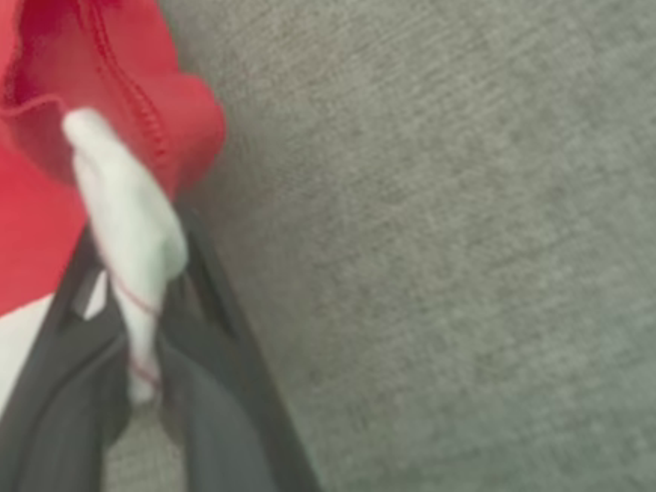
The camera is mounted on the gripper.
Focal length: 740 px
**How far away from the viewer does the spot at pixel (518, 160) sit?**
About 4.2 in.

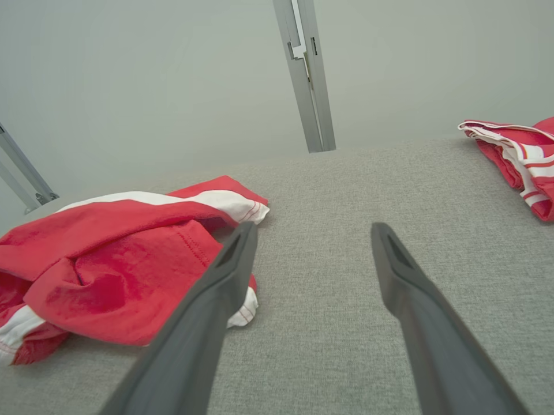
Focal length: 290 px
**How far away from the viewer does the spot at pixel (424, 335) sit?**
About 2.5 in.

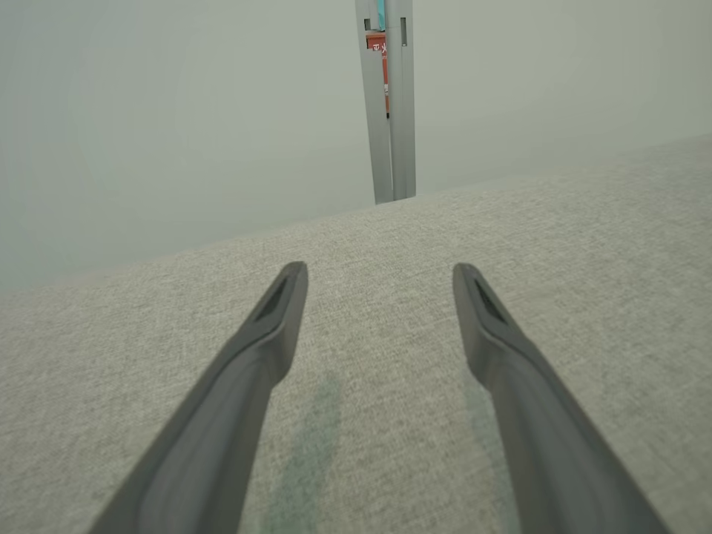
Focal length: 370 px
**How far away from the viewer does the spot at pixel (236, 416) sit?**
About 2.6 in.

